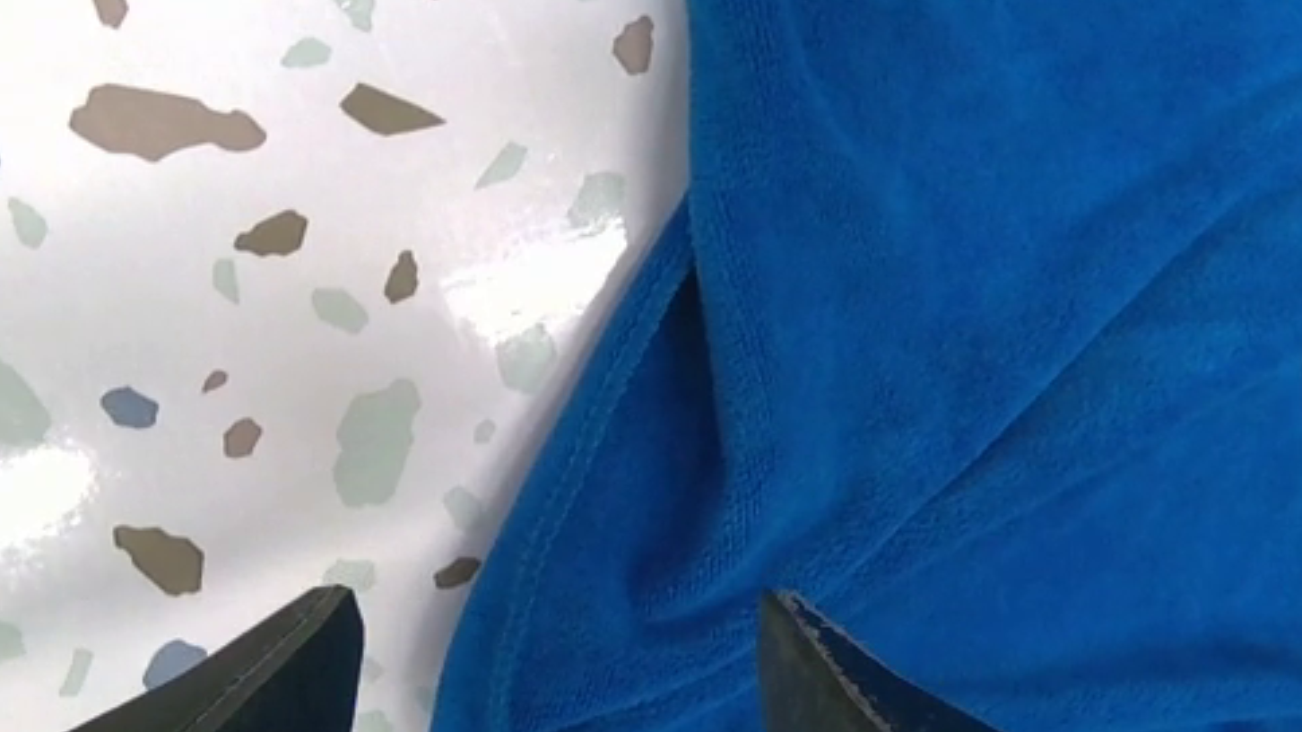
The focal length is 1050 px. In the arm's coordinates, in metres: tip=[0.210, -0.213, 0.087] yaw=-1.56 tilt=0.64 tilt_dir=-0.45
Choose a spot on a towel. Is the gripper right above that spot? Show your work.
Towel: pixel (1063, 152)
Going straight down, the gripper lands at: (450, 455)
Offset right in the picture ≈ 0.141 m
Offset up in the picture ≈ 0.063 m
Picture right, in the arm's axes = (cos(yaw), sin(yaw)) = (cos(-1.56), sin(-1.56)) = (0.011, -1.000)
Picture up, in the arm's axes = (-sin(yaw), cos(yaw)) = (1.000, 0.011)
Move = offset right × picture right + offset up × picture up = 0.141 × (0.011, -1.000) + 0.063 × (1.000, 0.011) = (0.065, -0.140) m
New position = tip + move = (0.210, -0.213) + (0.065, -0.140) = (0.275, -0.353) m
Distance to move = √(0.065² + (-0.140)²) = 0.154 m
Lined up (within 0.02 m)? 0.154 ≥ 0.02, so no
